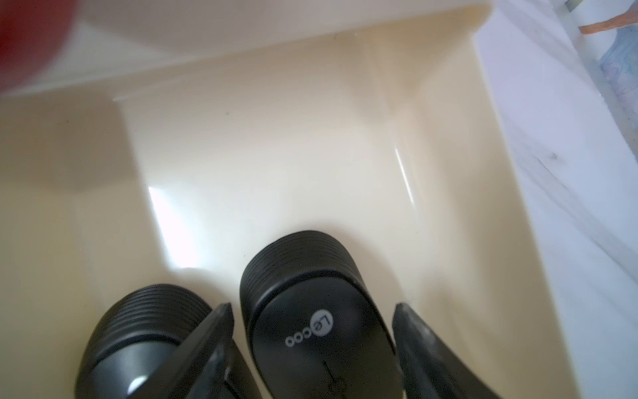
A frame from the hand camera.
the point at x=243, y=298 vs the point at x=551, y=145 nearer camera: The point at x=243, y=298.
distance from camera to the point at x=544, y=111: 22.1 cm.
line length the point at x=243, y=298 to the point at x=366, y=206: 7.7 cm.
depth order the point at x=99, y=150 vs the point at x=554, y=120 - farther: The point at x=554, y=120.
3D dist the point at x=551, y=145 to the point at x=544, y=111: 3.3 cm.
viewer distance to the point at x=559, y=78: 22.8 cm.
3D dist the point at x=559, y=78 to the point at x=99, y=150: 39.0 cm.
